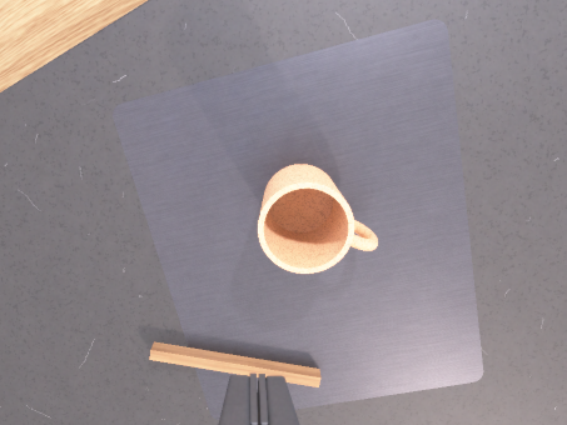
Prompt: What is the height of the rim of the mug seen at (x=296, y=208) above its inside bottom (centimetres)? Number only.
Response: 8.6

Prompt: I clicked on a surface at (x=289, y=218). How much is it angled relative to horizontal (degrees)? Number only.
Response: 0

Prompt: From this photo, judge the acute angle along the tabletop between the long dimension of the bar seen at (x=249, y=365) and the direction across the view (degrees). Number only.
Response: 9

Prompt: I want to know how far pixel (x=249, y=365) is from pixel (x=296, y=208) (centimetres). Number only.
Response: 17.8

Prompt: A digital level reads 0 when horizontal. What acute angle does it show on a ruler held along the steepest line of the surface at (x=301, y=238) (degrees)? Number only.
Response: 88

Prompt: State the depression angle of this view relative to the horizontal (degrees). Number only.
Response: 74

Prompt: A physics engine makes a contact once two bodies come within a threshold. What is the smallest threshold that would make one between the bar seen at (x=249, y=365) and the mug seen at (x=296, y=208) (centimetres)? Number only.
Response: 14.8

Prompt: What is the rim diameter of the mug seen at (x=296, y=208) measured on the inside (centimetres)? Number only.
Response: 6.4

